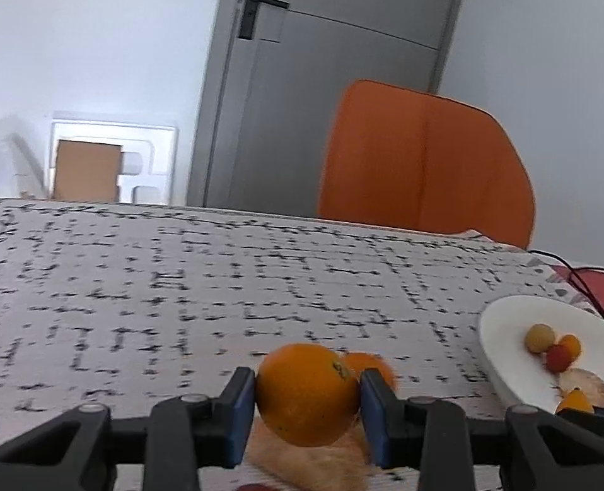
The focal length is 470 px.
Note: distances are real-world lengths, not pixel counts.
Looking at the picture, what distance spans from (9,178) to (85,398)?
4.641ft

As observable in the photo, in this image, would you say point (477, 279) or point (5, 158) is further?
point (5, 158)

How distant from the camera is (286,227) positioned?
0.506 metres

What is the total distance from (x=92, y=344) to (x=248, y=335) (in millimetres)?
105

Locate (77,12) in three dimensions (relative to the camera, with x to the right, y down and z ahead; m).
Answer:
(-0.776, -0.815, 1.350)

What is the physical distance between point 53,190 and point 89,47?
0.528m

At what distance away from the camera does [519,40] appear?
4.275 ft

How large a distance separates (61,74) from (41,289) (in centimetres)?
145.3

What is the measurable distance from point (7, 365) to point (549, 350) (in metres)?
0.396

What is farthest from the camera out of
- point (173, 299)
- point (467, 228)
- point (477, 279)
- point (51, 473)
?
point (467, 228)

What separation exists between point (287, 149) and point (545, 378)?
151.3 cm

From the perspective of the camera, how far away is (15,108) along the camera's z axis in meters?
1.433

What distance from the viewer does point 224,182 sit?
1747 mm

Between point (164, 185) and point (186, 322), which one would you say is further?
point (164, 185)

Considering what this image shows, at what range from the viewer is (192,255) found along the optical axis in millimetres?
407

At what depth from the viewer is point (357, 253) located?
479 mm

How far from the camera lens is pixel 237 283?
1.241 ft

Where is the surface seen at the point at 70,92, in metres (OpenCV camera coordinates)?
(-0.826, -0.553, 1.469)

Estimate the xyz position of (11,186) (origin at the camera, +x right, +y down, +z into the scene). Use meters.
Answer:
(-0.955, -0.204, 1.321)

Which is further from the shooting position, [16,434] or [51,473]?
[16,434]

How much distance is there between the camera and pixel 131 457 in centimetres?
8.8

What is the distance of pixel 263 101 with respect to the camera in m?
1.649

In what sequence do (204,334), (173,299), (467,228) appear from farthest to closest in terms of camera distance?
(467,228)
(173,299)
(204,334)
